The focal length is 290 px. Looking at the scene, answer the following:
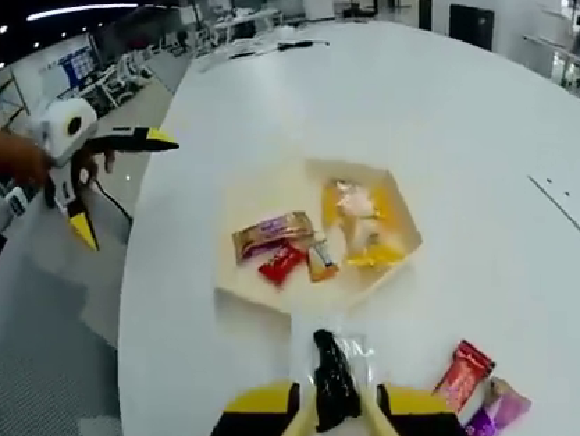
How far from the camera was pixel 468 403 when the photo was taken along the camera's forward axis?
0.160 metres

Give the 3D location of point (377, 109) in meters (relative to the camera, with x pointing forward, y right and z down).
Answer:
(0.511, 0.157, -0.210)

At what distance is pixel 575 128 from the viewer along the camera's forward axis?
39.6 centimetres

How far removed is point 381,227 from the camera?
0.917ft

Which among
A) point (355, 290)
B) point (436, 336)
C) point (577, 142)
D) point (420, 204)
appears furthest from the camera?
point (577, 142)

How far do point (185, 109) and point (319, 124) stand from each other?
18.08 inches

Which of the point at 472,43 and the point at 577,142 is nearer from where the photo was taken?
the point at 577,142

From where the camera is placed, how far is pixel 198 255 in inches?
13.26

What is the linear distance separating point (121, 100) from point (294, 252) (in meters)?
6.352

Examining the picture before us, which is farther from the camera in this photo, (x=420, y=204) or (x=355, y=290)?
(x=420, y=204)

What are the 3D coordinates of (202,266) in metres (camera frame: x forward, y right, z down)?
(0.323, -0.101, 0.053)

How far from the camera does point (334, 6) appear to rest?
498.3 centimetres

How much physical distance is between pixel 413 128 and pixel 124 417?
0.559 metres

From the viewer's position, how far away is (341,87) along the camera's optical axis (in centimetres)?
62.6

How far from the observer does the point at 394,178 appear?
30.6cm

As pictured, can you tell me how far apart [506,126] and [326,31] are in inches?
48.46

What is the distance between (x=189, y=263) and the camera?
0.331 m

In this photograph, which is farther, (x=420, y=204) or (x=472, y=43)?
(x=472, y=43)

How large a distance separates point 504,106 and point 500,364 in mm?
561

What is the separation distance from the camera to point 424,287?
244 mm

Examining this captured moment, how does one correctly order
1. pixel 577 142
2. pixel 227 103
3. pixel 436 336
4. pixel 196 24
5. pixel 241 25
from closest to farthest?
pixel 436 336
pixel 577 142
pixel 227 103
pixel 241 25
pixel 196 24

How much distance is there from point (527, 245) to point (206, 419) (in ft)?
1.212

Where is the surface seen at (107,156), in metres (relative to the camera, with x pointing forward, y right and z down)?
(0.365, -0.270, -0.097)
